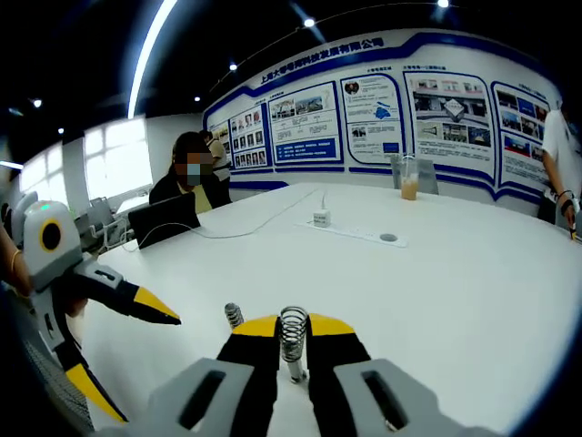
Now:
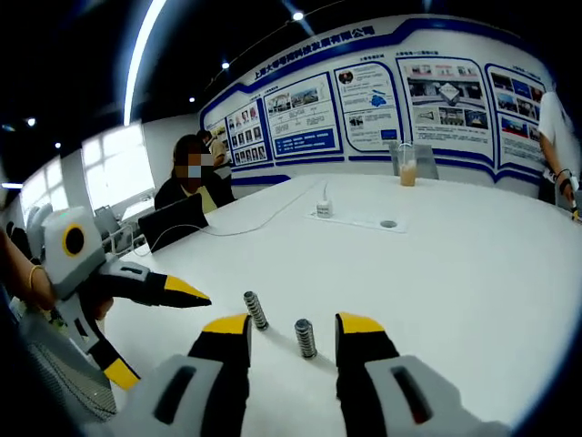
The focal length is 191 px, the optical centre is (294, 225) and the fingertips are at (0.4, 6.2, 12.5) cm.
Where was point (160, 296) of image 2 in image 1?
[130, 307]
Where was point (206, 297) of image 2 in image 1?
[175, 315]
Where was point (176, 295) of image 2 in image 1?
[146, 309]
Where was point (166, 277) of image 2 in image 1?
[138, 288]
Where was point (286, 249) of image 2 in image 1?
[278, 258]
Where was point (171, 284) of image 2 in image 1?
[141, 297]
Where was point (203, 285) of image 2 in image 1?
[183, 290]
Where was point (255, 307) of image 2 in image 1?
[236, 321]
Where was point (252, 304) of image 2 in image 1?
[233, 318]
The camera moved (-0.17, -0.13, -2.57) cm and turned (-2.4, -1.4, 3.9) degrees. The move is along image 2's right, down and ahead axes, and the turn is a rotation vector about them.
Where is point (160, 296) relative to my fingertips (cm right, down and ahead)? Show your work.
In image 1: (130, 307)
Lens distortion: too large to triangulate
Depth by eye: about 13.4 cm
Right of the camera: about -12.2 cm
Down from the camera: about 6.5 cm
Offset = (right, down, depth) - fingertips = (-12.2, 6.5, 13.4) - (0.4, 6.2, 12.5) = (-12.6, 0.3, 0.9) cm
Would closing now pinch that exact spot? no
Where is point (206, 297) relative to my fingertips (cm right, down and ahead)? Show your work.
In image 1: (175, 315)
Lens distortion: too large to triangulate
Depth by eye: about 15.8 cm
Right of the camera: about -8.2 cm
Down from the camera: about 6.8 cm
Offset = (right, down, depth) - fingertips = (-8.2, 6.8, 15.8) - (0.4, 6.2, 12.5) = (-8.6, 0.6, 3.3) cm
Would closing now pinch that exact spot? no
